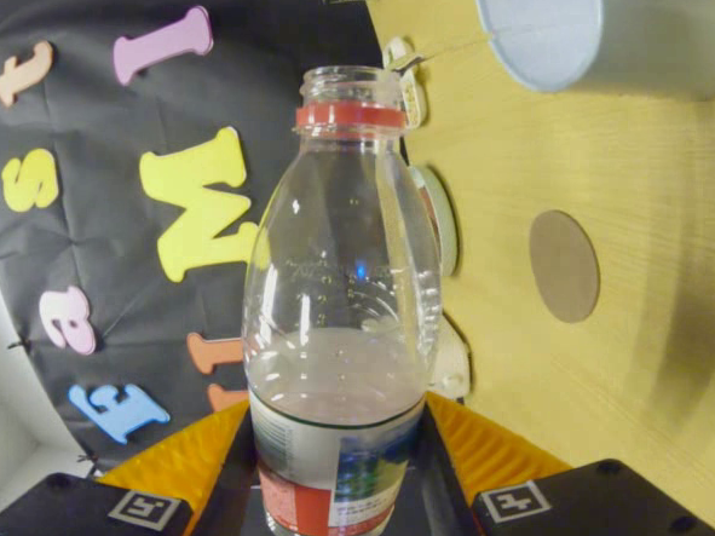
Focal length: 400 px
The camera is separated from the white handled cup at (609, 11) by 66 millimeters.
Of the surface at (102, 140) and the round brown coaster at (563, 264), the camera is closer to the round brown coaster at (563, 264).
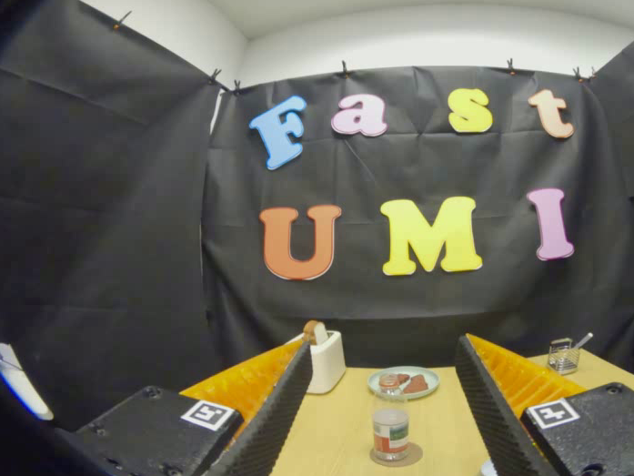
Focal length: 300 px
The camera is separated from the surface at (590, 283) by 757 millimeters.
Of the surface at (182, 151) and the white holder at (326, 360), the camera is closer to the white holder at (326, 360).
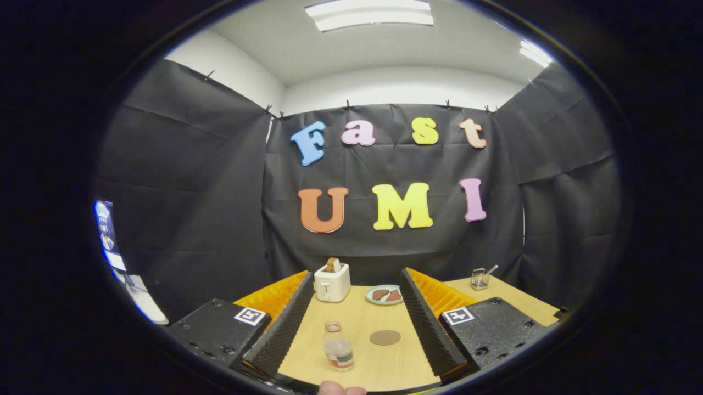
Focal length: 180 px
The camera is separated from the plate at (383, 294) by 700 millimeters.
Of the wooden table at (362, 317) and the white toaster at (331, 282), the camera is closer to the wooden table.
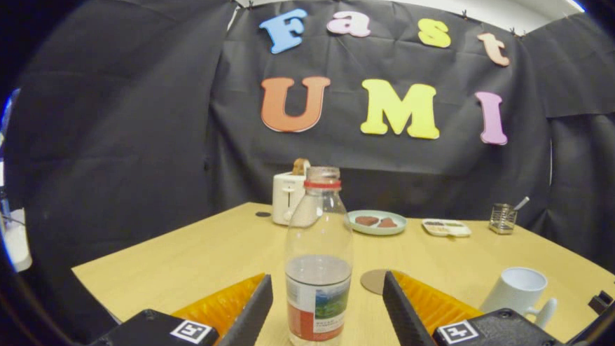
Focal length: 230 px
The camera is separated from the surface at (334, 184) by 182 millimeters.
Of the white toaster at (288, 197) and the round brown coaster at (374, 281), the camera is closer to the round brown coaster.
